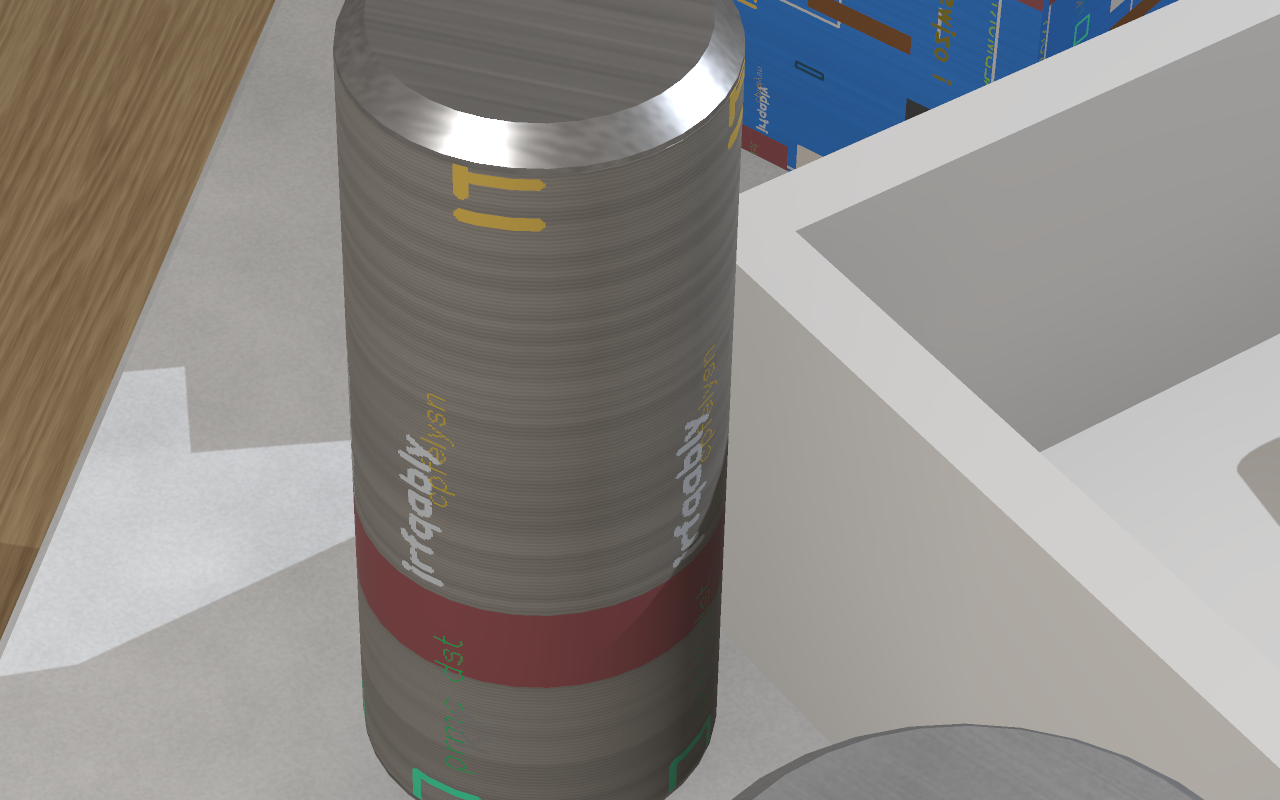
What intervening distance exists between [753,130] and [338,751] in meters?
0.156

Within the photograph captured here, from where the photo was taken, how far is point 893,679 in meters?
0.568

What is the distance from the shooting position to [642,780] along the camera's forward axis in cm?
57.1

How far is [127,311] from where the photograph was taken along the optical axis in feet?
5.761

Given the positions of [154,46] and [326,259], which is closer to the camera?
[326,259]

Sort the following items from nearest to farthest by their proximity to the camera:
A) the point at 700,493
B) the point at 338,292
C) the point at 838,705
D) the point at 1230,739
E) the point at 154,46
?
1. the point at 1230,739
2. the point at 700,493
3. the point at 838,705
4. the point at 338,292
5. the point at 154,46

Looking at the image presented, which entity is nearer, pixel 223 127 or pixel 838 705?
pixel 838 705

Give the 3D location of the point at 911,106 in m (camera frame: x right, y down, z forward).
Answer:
(0.046, -0.049, 0.662)

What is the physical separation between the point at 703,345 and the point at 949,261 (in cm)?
7.9

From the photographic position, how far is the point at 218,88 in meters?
1.874

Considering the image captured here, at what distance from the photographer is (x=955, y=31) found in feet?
2.117

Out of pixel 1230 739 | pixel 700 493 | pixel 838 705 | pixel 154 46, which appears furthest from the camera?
pixel 154 46

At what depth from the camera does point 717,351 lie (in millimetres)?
529

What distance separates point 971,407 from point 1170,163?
0.090m

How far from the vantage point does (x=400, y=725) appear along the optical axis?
57.0 cm

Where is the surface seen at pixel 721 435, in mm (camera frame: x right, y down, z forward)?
(11, 5, 543)

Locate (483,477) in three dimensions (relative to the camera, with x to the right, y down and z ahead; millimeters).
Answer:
(-21, 10, 525)

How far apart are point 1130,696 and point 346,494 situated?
163mm

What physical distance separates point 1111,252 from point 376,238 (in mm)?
152

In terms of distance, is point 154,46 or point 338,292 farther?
point 154,46

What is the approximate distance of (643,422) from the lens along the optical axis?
1.713 ft

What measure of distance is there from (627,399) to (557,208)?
1.43 inches

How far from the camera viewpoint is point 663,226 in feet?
1.643
